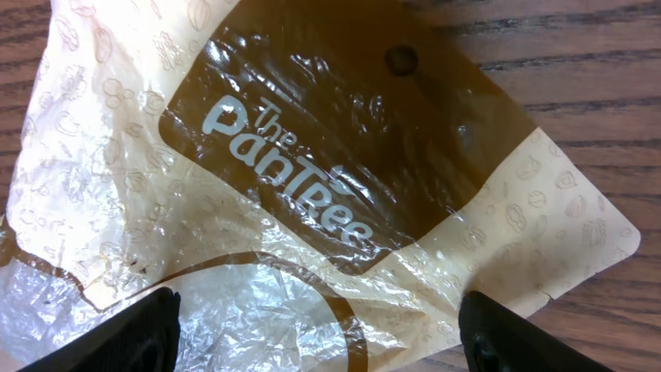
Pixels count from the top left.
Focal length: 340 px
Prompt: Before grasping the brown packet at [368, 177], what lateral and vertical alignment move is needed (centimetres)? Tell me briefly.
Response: Move 1.1 cm to the right and 3.5 cm up.

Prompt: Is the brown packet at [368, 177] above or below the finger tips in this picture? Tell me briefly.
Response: The brown packet at [368, 177] appears above the finger tips in the picture.

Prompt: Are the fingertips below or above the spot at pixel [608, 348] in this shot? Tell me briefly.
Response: In the shot, the fingertips are above the spot at pixel [608, 348].

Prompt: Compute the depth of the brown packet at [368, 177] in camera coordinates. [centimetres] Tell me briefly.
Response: Around 9.0 cm.

